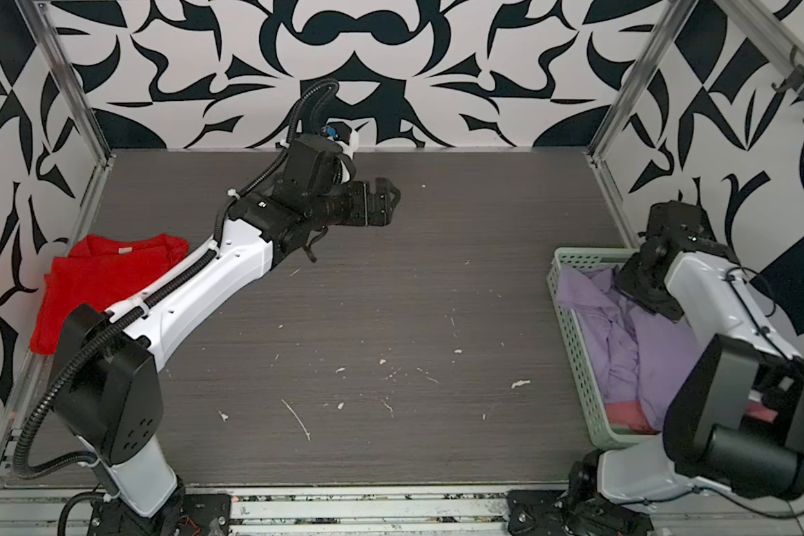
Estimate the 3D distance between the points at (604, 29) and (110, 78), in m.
1.026
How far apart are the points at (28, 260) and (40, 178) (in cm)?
16.3
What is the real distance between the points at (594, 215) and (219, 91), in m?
0.861
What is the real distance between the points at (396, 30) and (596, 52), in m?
0.425
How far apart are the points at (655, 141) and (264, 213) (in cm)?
89.8
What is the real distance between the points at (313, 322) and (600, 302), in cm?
49.4
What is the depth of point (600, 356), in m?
0.834
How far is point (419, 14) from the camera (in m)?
1.025
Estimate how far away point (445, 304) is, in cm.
97.6
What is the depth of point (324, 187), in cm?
65.1
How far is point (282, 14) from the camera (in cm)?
102.0
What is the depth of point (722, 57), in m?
0.901
